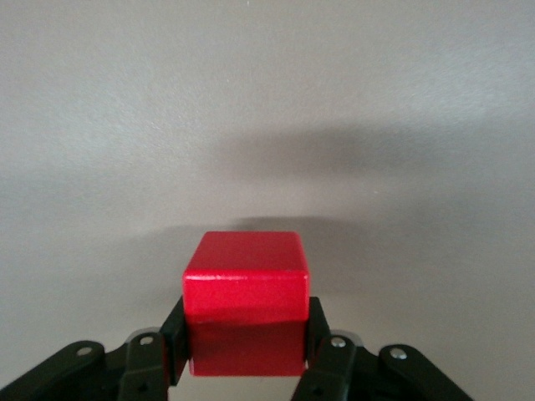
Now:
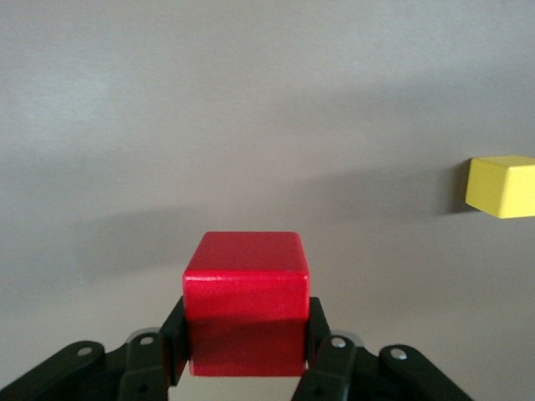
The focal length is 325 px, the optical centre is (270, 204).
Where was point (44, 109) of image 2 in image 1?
[387, 135]
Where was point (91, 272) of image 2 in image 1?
hidden
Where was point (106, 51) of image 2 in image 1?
[494, 64]
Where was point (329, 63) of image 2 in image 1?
out of view
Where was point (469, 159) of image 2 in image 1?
out of view
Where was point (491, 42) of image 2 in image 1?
out of view
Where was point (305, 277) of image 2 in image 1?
moved
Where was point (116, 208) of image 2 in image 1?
[437, 278]
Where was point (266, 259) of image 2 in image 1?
moved
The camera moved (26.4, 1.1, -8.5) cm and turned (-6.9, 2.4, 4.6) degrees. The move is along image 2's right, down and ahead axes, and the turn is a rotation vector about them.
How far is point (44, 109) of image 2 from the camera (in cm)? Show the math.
Match in image 1: (387, 135)
Lens distortion: small
Without the rotation = (387, 135) rotated by (6.9, -2.4, -4.6) degrees = (368, 85)
Shift in x = 368 - 44 = 324 px
Pixels from centre = 368 - 270 = 98 px
Depth = (focal length * move right - pixels from centre * move ahead) / shift = (325 * 26.4 - 98 * (-8.5)) / 324 = (8580 - (-833)) / 324 = 9413 / 324 = 29.1 cm
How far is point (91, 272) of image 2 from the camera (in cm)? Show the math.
Match in image 1: hidden, so can't triangulate
Depth by eye ~ 34.0 cm
